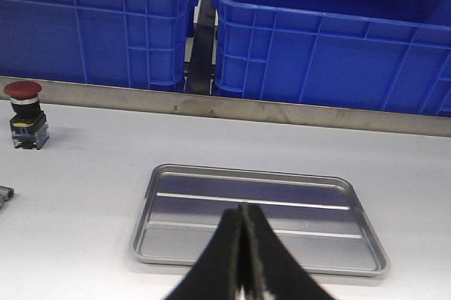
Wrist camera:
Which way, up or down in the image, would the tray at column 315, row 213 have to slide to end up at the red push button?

up

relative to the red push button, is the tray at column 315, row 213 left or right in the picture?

right

